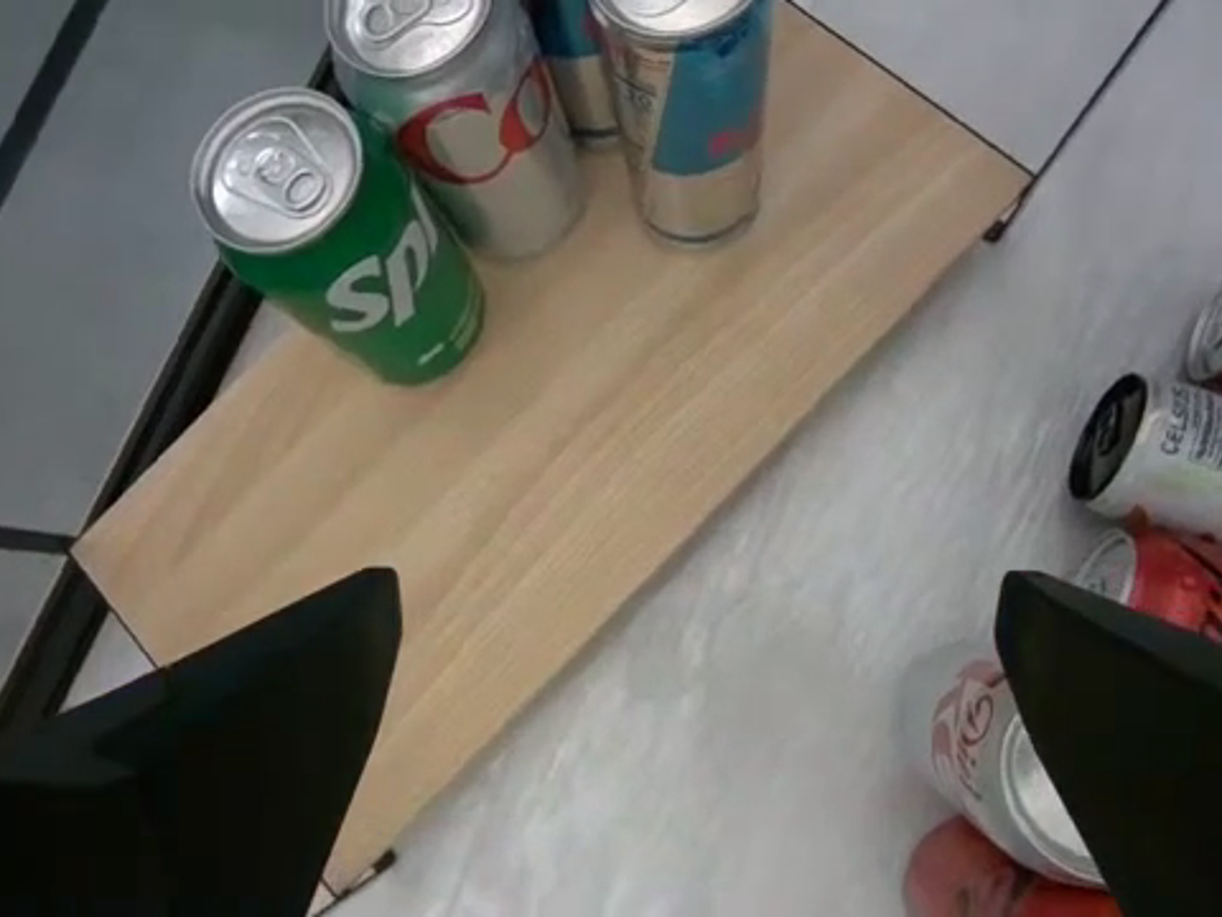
Does the green can at (x=339, y=245) measure more than 5 in in width? (yes/no)
=> No.
To be centred horizontally in the shot, must the green can at (x=339, y=245) move to the right or to the left?
=> Right.
Consider the green can at (x=339, y=245). Is the blue-tab can at (x=691, y=47) to its right or its left in the image?
=> Right.
Toward the blue-tab can at (x=691, y=47) in the image: is the green can at (x=339, y=245) moved up or down?
=> Up.
